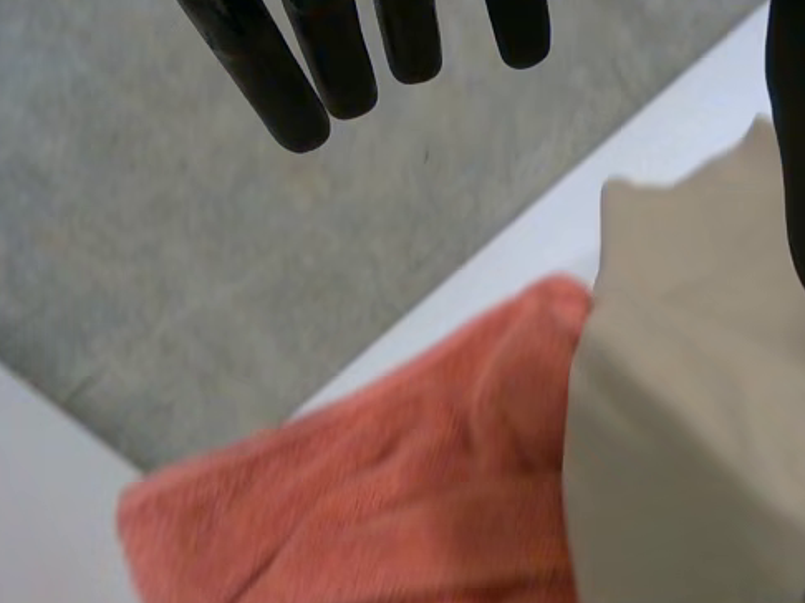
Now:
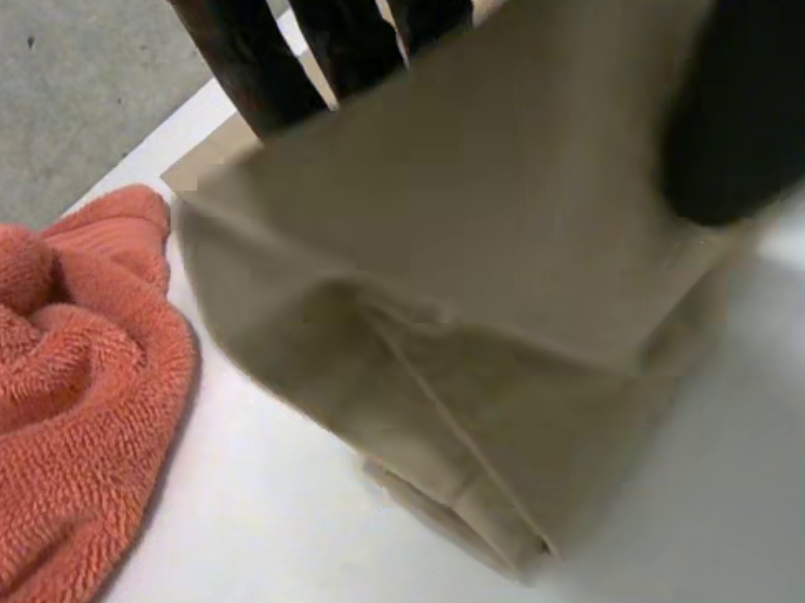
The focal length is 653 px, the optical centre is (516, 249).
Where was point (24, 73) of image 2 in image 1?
[416, 183]
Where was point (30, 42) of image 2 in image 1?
[425, 158]
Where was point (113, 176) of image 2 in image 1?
[466, 270]
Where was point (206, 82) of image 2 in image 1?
[543, 193]
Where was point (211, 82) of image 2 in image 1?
[549, 193]
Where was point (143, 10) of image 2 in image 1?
[506, 133]
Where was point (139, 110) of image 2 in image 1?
[491, 215]
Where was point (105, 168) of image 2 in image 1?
[458, 263]
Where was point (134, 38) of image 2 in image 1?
[497, 156]
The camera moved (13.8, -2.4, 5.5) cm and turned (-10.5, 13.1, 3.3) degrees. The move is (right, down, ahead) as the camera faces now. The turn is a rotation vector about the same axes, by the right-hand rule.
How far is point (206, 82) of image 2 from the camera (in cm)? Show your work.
In image 1: (543, 193)
Lens distortion: small
With the camera's turn undone = (543, 193) rotated by (10.5, -13.1, -3.3) degrees = (383, 69)
Shift in x = 383 - 206 = 177 px
Pixels from centre = 383 - 516 = -133 px
Depth = (focal length * move right - pixels from centre * move ahead) / shift = (653 * 13.8 - (-133) * 5.5) / 177 = (9011.4 - (-731.5)) / 177 = 9742.9 / 177 = 55.0 cm
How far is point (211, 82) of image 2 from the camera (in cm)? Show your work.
In image 1: (549, 193)
Lens distortion: small
With the camera's turn undone = (549, 193) rotated by (10.5, -13.1, -3.3) degrees = (390, 69)
Shift in x = 390 - 211 = 179 px
Pixels from centre = 390 - 516 = -126 px
Depth = (focal length * move right - pixels from centre * move ahead) / shift = (653 * 13.8 - (-126) * 5.5) / 179 = (9011.4 - (-693)) / 179 = 9704.4 / 179 = 54.2 cm
